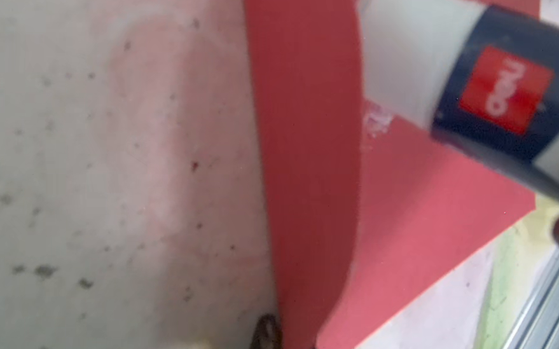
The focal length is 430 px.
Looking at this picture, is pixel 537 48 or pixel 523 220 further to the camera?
pixel 523 220

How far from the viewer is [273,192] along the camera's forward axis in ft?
0.287

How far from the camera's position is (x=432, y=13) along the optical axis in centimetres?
6.9

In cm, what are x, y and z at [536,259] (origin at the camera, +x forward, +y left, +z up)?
(19.7, -11.4, -3.3)

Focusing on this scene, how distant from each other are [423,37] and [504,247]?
0.425ft

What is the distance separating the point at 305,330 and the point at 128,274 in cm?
3.5

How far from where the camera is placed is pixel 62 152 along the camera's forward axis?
0.065 meters

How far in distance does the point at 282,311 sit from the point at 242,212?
0.023 m

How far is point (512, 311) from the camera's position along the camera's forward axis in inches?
7.71

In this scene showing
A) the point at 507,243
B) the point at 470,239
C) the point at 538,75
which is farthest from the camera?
the point at 507,243

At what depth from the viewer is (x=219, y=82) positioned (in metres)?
0.077

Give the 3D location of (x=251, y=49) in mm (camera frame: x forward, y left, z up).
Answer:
(77, 5, 22)

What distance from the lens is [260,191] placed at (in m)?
0.090

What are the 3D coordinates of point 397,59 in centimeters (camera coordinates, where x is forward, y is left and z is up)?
(7.2, -2.0, 1.9)

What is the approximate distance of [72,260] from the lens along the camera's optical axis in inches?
2.83

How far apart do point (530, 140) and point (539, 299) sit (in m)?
0.177

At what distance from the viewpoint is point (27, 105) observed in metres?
0.060

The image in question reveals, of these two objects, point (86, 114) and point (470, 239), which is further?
point (470, 239)

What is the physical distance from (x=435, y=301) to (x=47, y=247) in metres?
0.122

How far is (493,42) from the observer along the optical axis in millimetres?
64

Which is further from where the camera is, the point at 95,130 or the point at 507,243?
the point at 507,243

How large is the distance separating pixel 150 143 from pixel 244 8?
28 mm

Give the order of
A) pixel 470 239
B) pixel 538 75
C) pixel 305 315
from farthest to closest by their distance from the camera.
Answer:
pixel 470 239
pixel 305 315
pixel 538 75
